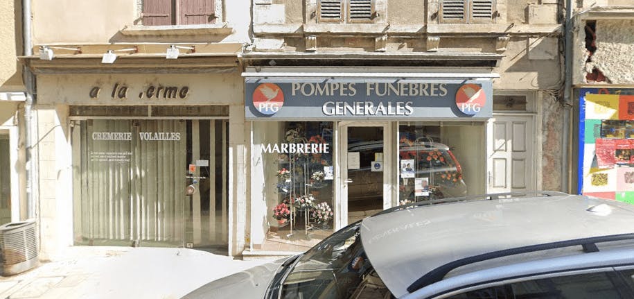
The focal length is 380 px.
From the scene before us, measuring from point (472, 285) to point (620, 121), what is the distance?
648 cm

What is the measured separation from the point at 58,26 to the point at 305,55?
4.27 m

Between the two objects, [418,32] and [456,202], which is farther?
[418,32]

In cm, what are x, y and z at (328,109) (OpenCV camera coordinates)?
(19, -66, 627)

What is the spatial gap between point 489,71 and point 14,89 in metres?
7.91

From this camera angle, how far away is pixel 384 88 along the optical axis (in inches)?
246

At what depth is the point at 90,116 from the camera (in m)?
6.80

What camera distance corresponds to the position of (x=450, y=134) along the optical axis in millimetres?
6625

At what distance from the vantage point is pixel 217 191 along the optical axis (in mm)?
6785

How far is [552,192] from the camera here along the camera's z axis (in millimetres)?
2904

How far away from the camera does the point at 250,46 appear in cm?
638

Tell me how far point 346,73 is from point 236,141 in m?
2.16

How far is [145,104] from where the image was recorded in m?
6.49

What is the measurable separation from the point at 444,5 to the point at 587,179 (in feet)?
12.2

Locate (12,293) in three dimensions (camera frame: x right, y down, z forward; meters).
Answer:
(-4.02, 1.90, 5.01)

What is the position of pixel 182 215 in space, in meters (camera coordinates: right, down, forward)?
(-2.43, 1.19, 6.85)

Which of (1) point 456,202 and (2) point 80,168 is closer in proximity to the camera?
(1) point 456,202

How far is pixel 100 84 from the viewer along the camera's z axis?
21.1ft

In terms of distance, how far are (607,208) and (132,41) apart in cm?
675

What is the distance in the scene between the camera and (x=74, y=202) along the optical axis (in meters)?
6.88
